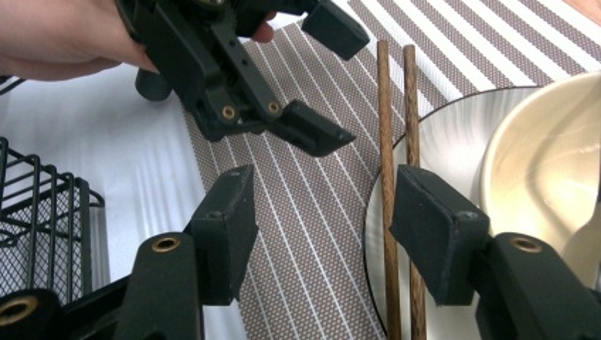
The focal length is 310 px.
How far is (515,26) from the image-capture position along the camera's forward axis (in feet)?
0.76

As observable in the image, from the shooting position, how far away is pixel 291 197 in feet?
0.64

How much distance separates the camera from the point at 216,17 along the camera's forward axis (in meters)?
0.13

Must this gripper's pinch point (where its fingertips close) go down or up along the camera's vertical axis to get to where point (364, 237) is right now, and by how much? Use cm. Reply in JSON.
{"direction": "down", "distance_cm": 2.5}

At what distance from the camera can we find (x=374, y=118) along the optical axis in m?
0.21

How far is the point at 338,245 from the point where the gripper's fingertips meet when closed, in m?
0.07

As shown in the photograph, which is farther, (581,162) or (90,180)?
(90,180)

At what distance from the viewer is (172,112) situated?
0.792 feet

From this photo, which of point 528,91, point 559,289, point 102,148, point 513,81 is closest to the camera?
point 559,289

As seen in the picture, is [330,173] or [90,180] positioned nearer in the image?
[330,173]

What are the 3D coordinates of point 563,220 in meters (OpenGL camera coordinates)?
(0.127, -0.024, -0.147)

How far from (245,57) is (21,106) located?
0.26 m

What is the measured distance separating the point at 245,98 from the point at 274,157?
7.5 centimetres

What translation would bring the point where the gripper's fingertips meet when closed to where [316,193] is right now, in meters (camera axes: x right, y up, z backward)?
(0.002, -0.008, -0.081)

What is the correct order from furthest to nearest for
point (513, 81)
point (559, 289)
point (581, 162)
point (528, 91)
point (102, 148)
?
point (102, 148), point (513, 81), point (528, 91), point (581, 162), point (559, 289)

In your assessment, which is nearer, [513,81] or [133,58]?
[133,58]

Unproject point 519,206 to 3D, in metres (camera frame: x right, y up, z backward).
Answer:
(0.110, -0.018, -0.153)

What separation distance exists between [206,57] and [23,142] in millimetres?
227

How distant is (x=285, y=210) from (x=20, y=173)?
0.21 metres

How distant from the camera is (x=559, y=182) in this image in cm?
15.3

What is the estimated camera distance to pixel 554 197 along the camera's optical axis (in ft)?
0.50

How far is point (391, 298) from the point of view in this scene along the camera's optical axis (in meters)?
0.13

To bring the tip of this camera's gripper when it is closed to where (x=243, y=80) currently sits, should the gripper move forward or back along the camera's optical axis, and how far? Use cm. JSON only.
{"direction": "forward", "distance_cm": 2.1}

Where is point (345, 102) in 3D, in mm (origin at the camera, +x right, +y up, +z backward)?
(33, 48, -222)

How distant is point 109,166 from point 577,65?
336 mm

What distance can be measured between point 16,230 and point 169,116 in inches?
4.93

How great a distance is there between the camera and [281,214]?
0.19 m
